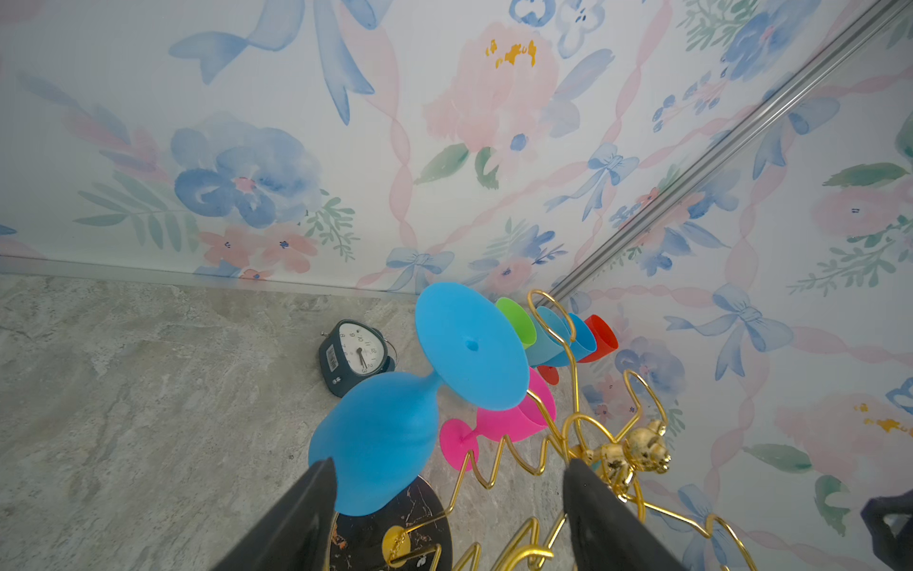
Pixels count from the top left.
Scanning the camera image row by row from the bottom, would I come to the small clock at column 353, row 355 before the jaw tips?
no
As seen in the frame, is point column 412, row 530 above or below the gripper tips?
below
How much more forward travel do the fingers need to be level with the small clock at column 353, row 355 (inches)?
11.2 inches
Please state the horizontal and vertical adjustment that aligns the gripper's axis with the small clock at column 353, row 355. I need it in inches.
left by 4.8 inches, down by 6.7 inches
